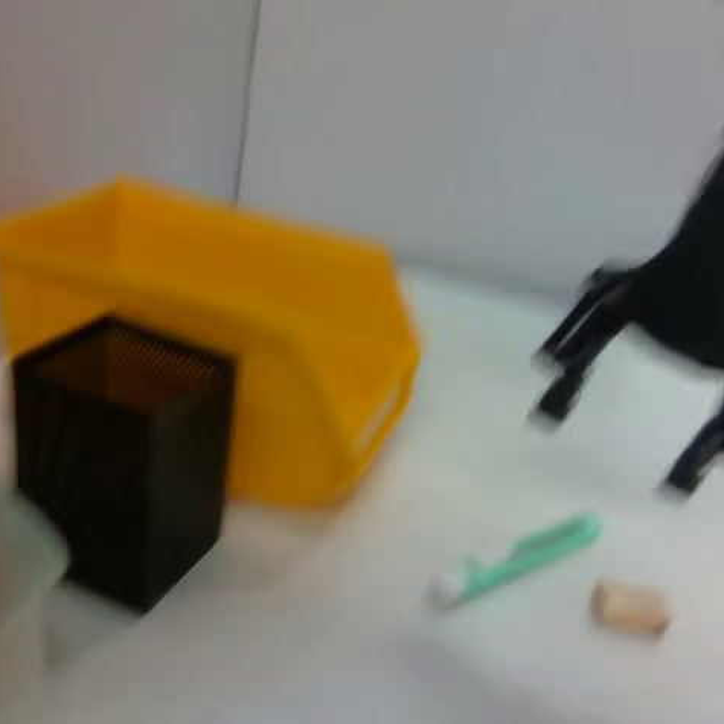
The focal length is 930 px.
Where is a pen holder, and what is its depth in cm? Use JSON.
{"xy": [124, 458], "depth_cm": 37.5}
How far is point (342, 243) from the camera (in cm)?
54.7
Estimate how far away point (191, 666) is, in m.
0.390
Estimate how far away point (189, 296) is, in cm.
44.7
